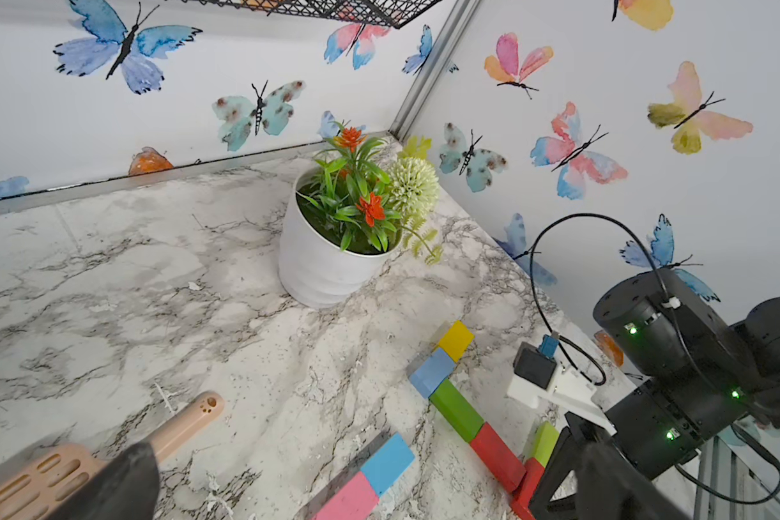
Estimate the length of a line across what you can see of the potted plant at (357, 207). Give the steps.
True span ≈ 15.7 cm
Edges: (355, 128), (360, 286)
Apparent span = √((360 - 355)² + (286 - 128)²) = 158 px
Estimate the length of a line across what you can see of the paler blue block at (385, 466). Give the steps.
True span ≈ 5.0 cm
Edges: (370, 483), (407, 445)
Apparent span = √((407 - 370)² + (483 - 445)²) = 53 px
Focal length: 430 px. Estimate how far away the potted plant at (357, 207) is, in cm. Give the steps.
Distance from the camera = focal length · true span / apparent span = 430 · 15.7 / 158 = 42.7 cm
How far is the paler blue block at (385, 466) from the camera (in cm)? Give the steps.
Distance from the camera = focal length · true span / apparent span = 430 · 5.0 / 53 = 40.6 cm
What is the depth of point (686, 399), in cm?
33.1
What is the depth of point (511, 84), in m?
0.784
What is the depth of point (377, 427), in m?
0.442
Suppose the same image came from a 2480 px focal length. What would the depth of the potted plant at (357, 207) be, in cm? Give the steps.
Distance from the camera = focal length · true span / apparent span = 2480 · 15.7 / 158 = 246.4 cm
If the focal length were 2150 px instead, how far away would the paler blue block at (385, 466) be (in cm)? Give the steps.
Distance from the camera = focal length · true span / apparent span = 2150 · 5.0 / 53 = 202.8 cm
